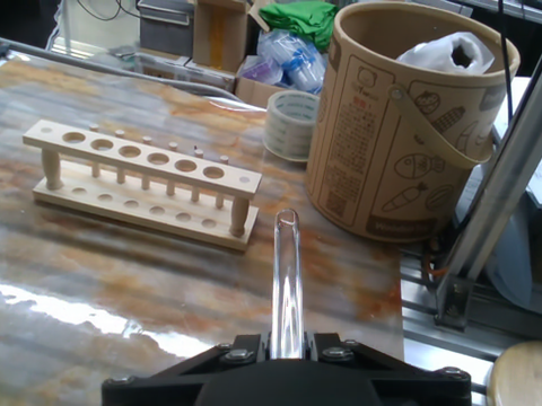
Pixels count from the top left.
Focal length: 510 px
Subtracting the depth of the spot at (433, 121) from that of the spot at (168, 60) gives 155 centimeters.
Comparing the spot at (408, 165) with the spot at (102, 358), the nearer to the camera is the spot at (102, 358).
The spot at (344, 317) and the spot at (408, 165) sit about 17 centimeters from each other.
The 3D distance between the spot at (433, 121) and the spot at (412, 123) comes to 2 centimeters.
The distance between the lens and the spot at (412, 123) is 50 centimeters.
